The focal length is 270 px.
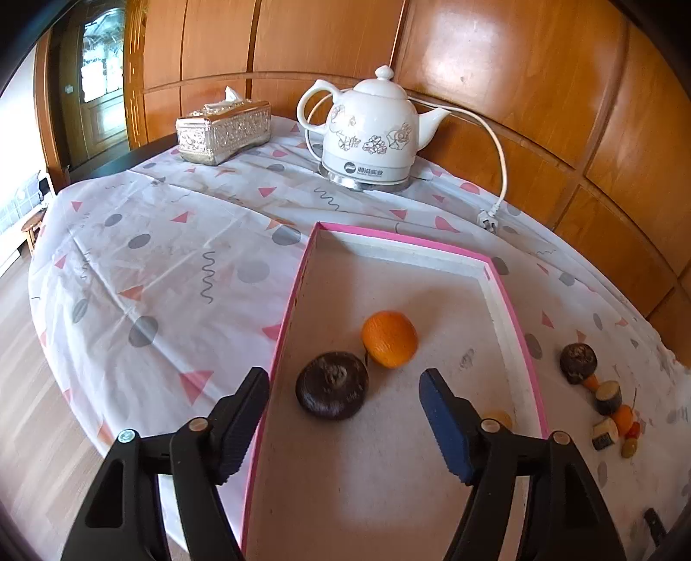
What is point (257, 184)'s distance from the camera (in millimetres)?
340

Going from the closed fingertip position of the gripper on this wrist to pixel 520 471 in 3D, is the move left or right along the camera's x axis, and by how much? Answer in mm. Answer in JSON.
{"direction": "right", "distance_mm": 53}

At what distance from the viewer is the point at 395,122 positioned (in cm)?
29.6

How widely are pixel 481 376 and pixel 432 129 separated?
1.150 ft

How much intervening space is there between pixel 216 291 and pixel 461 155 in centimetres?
45.4

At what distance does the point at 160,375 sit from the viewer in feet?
0.490

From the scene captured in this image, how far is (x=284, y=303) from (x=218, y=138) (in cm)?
36.0

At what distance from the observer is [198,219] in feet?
0.896

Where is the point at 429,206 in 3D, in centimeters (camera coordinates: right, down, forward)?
(11.4, -12.5, 32.2)

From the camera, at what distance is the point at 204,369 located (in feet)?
0.528

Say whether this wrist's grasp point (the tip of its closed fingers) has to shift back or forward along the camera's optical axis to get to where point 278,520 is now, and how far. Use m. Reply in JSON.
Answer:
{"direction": "back", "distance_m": 0.025}

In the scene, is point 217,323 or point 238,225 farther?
point 238,225

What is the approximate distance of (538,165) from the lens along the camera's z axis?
32.4 cm

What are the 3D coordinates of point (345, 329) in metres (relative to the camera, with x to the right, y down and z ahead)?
(0.002, 0.022, 0.198)

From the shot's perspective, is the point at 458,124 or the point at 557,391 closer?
the point at 557,391

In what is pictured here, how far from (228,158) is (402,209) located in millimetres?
329

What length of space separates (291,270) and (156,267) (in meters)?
0.140

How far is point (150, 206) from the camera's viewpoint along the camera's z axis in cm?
28.7

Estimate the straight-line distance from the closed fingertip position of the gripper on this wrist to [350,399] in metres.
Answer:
0.024

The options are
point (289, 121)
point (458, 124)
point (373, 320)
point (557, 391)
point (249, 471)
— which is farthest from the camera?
point (289, 121)

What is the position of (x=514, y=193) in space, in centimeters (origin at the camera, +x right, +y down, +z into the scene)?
(31.3, -19.7, 38.3)

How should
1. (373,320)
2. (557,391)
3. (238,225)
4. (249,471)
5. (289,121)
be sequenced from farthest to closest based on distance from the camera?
1. (289,121)
2. (238,225)
3. (557,391)
4. (373,320)
5. (249,471)

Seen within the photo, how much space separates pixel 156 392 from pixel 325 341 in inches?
5.08

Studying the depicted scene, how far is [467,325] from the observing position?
21.9cm

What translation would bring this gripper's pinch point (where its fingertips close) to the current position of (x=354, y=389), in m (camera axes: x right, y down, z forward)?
(0.007, 0.015, 0.015)

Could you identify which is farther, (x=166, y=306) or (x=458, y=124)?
(x=458, y=124)

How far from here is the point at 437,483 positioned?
130 millimetres
